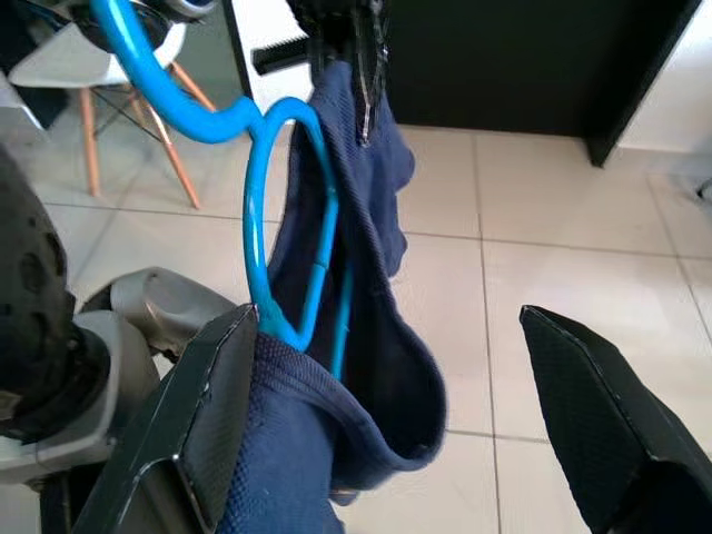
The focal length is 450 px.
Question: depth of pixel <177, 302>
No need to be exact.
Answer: Its depth is about 48 cm.

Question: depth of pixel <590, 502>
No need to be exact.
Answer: Its depth is about 8 cm.

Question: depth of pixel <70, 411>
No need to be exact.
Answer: Its depth is about 31 cm.

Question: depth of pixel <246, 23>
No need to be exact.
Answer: Its depth is about 116 cm.

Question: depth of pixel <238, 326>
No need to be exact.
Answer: Its depth is about 9 cm.

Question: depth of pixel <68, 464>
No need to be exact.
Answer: Its depth is about 32 cm.

